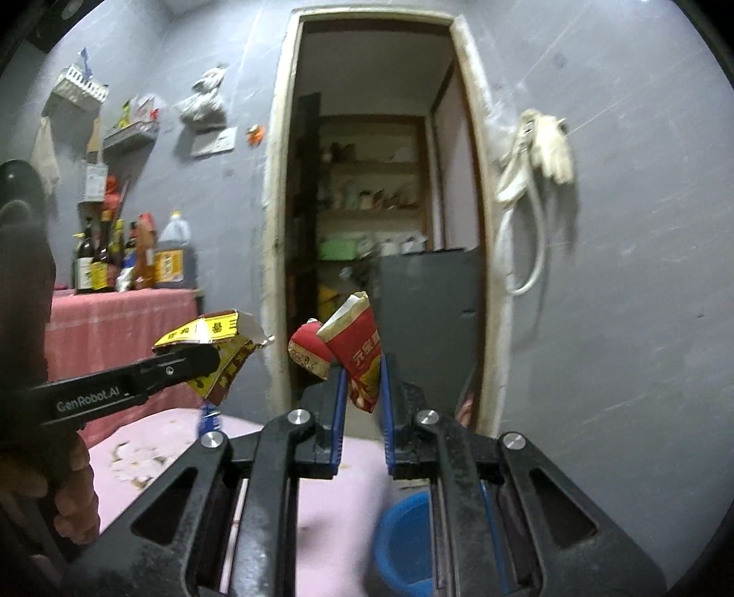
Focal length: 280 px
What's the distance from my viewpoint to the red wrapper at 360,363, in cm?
11.3
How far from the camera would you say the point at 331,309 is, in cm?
176.9
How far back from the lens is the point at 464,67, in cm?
79.9
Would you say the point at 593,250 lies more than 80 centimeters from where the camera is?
no
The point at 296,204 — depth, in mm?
1638
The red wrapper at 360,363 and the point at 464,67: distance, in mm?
1219
